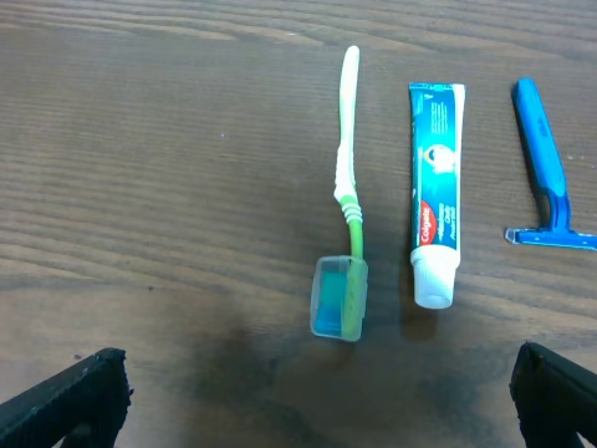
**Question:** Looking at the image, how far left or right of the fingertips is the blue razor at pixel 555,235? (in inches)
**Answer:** Right: 4.7 in

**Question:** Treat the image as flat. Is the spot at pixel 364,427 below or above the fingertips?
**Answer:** Below

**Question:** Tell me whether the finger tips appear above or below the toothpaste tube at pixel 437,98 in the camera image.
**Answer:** Below

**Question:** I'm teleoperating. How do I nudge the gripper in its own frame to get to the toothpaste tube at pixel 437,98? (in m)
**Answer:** Right: 0.073 m, up: 0.035 m and forward: 0.171 m

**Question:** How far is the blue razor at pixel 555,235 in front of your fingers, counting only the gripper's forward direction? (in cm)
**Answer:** 10.1 cm

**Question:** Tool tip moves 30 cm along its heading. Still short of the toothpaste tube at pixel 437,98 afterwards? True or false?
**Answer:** False

